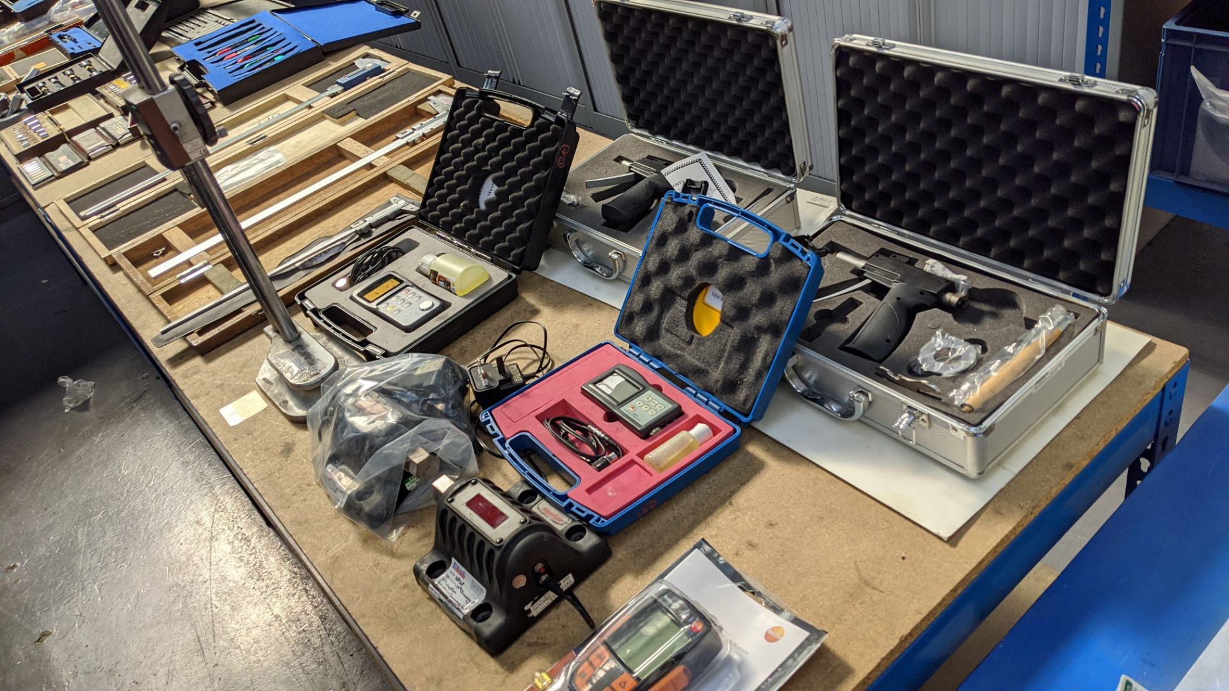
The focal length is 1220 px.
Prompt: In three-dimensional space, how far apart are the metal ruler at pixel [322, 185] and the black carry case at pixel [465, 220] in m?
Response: 0.34 m

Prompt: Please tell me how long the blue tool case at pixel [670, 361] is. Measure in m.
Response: 0.40 m

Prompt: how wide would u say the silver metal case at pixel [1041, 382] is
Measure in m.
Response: 0.42 m

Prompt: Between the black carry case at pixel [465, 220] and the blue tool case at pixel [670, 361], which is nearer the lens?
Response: The blue tool case

